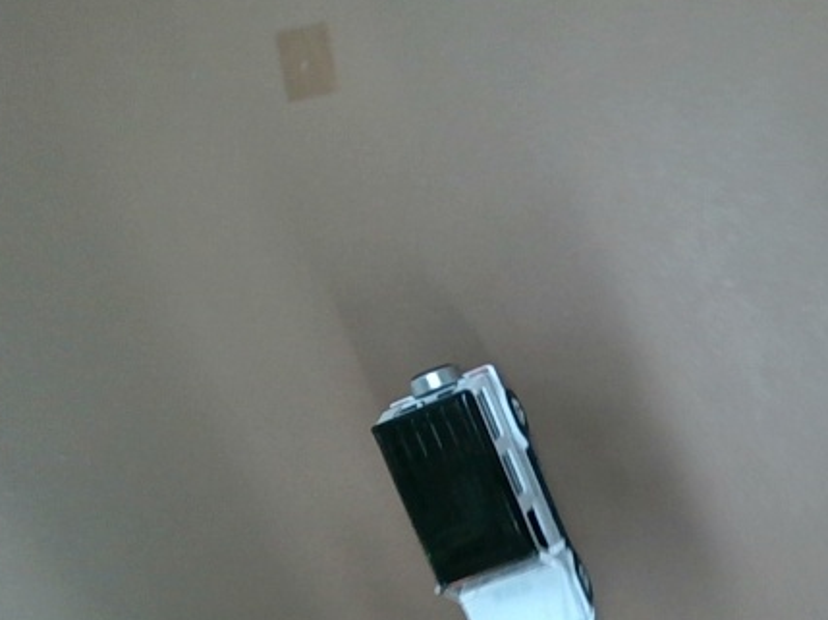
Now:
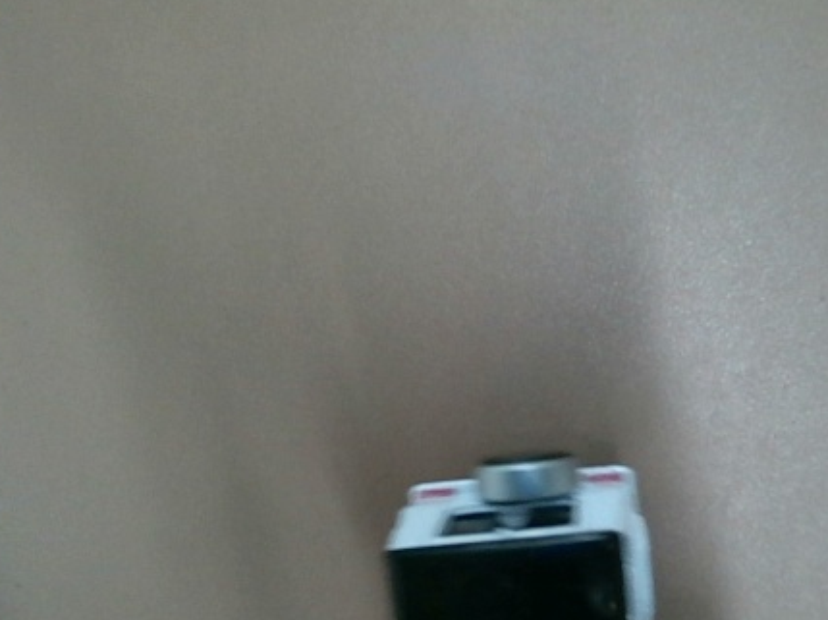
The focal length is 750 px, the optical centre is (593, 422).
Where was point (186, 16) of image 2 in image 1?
[233, 193]
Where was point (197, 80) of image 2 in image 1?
[247, 224]
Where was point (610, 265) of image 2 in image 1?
[480, 265]
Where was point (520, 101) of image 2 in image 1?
[411, 191]
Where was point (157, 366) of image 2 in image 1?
[264, 377]
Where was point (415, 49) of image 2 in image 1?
[351, 178]
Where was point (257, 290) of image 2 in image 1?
[304, 325]
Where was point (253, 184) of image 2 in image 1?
[288, 270]
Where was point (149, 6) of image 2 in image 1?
[214, 193]
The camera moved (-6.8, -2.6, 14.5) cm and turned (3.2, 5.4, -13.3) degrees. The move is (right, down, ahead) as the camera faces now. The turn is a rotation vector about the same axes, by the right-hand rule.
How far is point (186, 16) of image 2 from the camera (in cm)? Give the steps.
Same point in image 1: (233, 193)
Lens distortion: small
Corrected for the turn = (233, 193) rotated by (-3.2, -5.4, 13.3) degrees = (211, 141)
Shift in y = 141 - 16 = 125 px
Pixels from centre = 141 - 422 = -281 px
Depth = (focal length × move down - pixels from centre × move ahead) / shift = (750 × (-2.6) - (-281) × 14.5) / 125 = (-1950 - (-4074.5)) / 125 = 2124.5 / 125 = 17.0 cm
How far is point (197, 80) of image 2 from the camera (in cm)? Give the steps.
Same point in image 1: (247, 224)
Lens distortion: small
Corrected for the turn = (247, 224) rotated by (-3.2, -5.4, 13.3) degrees = (217, 176)
Shift in y = 176 - 80 = 96 px
Pixels from centre = 176 - 422 = -246 px
Depth = (focal length × move down - pixels from centre × move ahead) / shift = (750 × (-2.6) - (-246) × 14.5) / 96 = (-1950 - (-3567)) / 96 = 1617 / 96 = 16.8 cm
